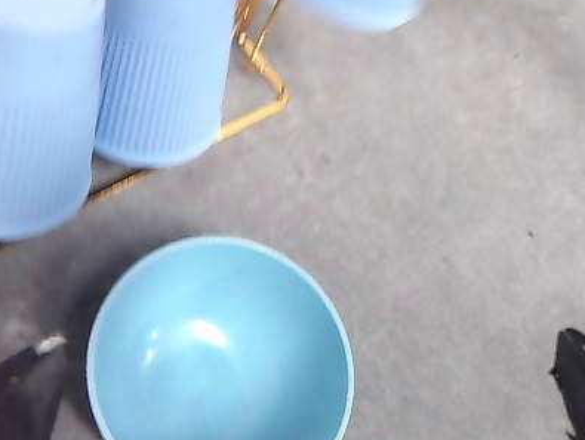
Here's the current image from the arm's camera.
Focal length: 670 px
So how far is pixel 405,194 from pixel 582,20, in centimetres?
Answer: 35
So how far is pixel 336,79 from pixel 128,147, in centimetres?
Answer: 21
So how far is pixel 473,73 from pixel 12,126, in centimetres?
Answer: 41
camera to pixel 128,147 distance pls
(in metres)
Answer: 0.33
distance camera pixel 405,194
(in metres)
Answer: 0.46
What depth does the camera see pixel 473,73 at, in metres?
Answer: 0.56
